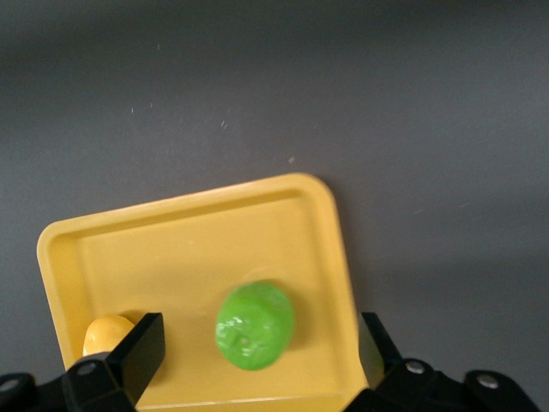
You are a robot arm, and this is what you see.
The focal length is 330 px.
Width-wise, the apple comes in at 6.7 centimetres.
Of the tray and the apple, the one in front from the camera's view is the apple.
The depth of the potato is 31.8 centimetres.
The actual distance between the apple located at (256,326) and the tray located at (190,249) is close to 11.9 centimetres.
